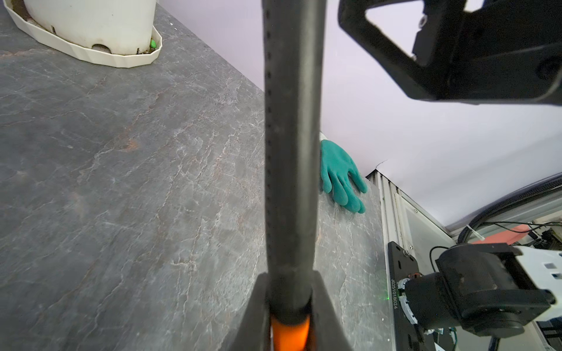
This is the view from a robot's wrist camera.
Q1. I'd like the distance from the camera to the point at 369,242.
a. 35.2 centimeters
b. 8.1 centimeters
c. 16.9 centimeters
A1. a.

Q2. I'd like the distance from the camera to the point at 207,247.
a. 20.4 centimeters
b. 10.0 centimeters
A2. a.

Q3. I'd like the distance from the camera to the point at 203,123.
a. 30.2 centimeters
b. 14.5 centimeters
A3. a.

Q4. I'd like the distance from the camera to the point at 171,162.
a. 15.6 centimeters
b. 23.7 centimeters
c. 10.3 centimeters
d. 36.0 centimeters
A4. b.

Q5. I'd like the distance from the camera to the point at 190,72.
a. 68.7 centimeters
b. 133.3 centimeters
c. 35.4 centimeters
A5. c.

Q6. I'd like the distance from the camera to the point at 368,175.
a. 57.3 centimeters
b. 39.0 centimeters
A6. a.

